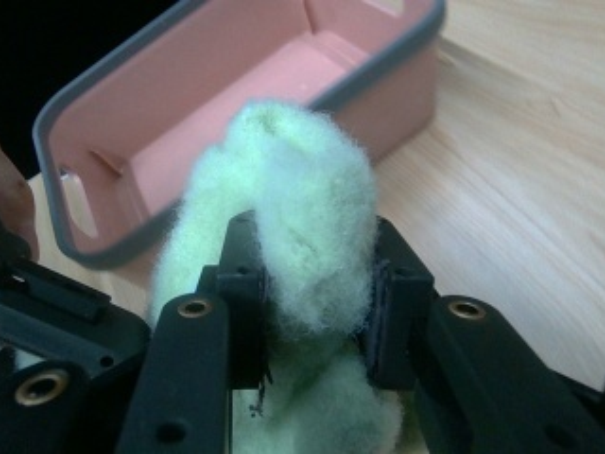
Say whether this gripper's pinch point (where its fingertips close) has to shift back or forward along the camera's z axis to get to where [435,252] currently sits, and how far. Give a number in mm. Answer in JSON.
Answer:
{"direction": "forward", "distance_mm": 137}

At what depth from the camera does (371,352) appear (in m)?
0.082

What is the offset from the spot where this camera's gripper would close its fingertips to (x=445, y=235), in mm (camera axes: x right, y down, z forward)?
(86, -1, 141)

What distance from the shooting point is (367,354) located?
84 millimetres

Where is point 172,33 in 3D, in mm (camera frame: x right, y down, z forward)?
(-108, -162, 334)

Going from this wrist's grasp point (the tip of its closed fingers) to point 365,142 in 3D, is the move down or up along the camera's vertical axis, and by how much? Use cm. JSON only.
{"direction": "up", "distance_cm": 6.1}

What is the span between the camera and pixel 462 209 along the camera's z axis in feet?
0.850

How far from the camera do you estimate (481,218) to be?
252 millimetres

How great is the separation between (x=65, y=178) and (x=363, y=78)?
24.4 centimetres

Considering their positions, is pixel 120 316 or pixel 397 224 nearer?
pixel 120 316

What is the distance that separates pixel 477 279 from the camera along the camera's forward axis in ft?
0.771

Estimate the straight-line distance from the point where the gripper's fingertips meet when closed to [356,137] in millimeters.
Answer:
163

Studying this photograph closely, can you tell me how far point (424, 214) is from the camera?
0.867ft

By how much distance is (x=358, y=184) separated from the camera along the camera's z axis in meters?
0.084

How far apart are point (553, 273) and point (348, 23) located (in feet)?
0.810

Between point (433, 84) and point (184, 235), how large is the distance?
9.02 inches

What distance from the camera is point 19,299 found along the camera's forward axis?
3.45 inches

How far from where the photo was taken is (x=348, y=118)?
243 mm

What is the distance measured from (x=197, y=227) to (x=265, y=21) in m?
0.334

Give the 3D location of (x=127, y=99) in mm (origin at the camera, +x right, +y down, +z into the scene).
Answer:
(-153, -112, 346)

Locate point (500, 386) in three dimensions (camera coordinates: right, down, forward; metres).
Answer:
(0.025, 0.020, 0.054)

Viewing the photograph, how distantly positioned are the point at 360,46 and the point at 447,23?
0.070 meters

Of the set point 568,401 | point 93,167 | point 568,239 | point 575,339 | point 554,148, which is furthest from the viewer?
point 93,167

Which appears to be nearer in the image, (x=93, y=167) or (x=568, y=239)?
(x=568, y=239)

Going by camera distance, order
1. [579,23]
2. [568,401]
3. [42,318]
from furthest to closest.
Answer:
[579,23] → [42,318] → [568,401]

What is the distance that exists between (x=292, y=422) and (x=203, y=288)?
0.033 meters

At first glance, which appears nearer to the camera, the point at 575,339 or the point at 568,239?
the point at 575,339
